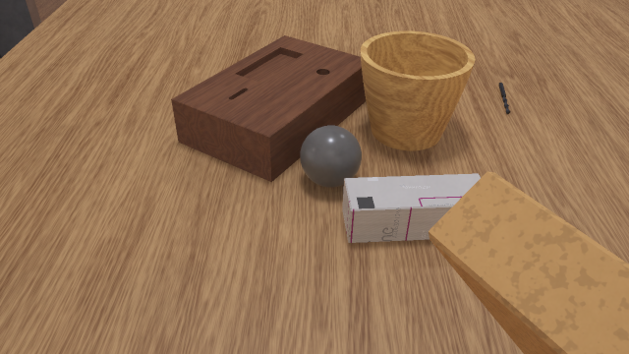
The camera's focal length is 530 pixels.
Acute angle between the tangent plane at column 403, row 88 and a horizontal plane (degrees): 82°
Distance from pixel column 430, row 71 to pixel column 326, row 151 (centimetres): 14 cm
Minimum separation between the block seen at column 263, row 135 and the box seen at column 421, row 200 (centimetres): 6 cm
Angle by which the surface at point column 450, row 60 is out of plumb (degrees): 10°
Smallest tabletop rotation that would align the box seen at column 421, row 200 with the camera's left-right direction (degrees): 4°
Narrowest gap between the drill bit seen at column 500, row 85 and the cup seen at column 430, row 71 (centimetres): 6 cm
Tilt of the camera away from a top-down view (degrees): 52°
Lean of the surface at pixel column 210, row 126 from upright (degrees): 0°
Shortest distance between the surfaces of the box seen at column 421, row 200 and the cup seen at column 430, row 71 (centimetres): 6 cm
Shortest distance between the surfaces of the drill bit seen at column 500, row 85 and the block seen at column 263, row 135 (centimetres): 12 cm
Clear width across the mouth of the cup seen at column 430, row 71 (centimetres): 7 cm
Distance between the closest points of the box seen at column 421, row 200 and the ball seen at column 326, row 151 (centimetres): 1 cm
